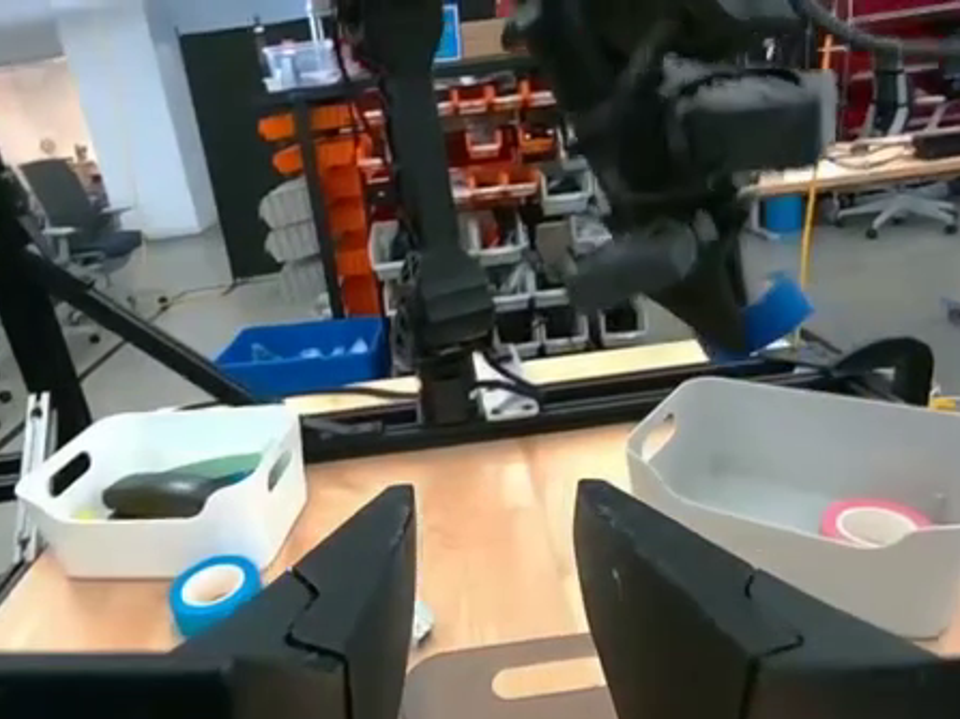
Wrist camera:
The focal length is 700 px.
Looking through the camera, the blue tape roll @ 220,582 is about 47.8 cm away.
The side-to-side move that centers the gripper on the blue tape roll @ 220,582 is 15.3 cm left.
To line the gripper up with the blue tape roll @ 220,582 in its own frame, it must move 23.8 cm down.
